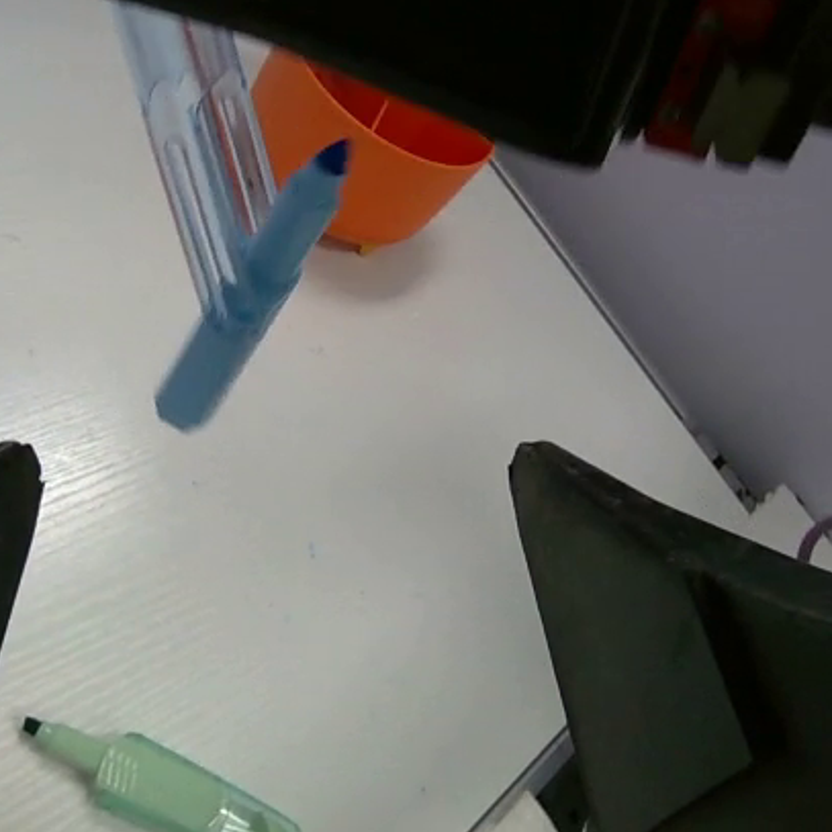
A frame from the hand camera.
Prompt: How far forward, along the gripper's axis, is the stubby translucent blue plastic marker located at 250,236 from the tips of the jaws in centimetres? Tell me briefly.
Response: About 2.6 centimeters, forward only.

Prompt: Right or left: which way to slide the gripper toward the green marker located at 142,781? Tell me briefly.
Response: Left, no doubt.

Prompt: The gripper needs to line up with the stubby translucent blue plastic marker located at 250,236; what side-to-side move does that take in centimetres? Tell me briefly.
Response: About 0.4 centimeters left.

